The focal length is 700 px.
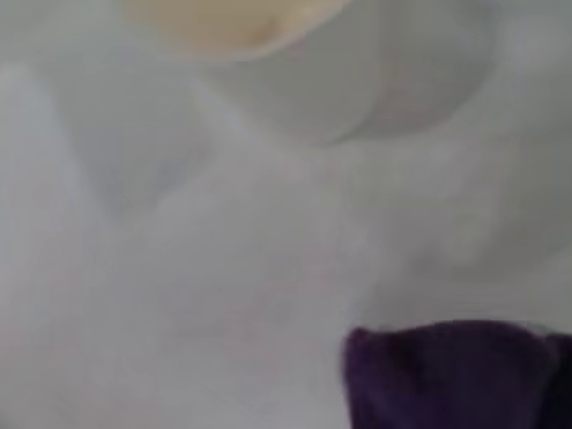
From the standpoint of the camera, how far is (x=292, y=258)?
0.307 meters

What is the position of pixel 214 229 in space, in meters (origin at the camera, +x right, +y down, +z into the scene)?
(-0.033, 0.007, 0.323)

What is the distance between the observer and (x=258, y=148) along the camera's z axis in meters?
0.326

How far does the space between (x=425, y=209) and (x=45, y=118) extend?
20.5 cm

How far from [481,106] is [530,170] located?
35 millimetres

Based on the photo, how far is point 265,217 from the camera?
1.036 feet

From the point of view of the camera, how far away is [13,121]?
0.375 metres

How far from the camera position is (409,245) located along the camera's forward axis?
0.955ft

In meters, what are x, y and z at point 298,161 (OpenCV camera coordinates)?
(0.006, -0.024, 0.318)

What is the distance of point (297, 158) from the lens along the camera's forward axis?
318 mm

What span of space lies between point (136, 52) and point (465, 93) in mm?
169

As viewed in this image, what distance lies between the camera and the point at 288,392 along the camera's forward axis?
29.2 cm

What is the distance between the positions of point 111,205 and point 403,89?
0.493ft

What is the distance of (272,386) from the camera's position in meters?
0.295

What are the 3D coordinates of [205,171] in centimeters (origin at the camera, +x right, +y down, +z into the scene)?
(-3.8, -2.0, 33.2)

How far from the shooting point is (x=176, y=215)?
0.331 metres

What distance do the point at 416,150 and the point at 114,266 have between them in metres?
0.150

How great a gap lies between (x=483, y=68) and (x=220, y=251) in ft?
0.465
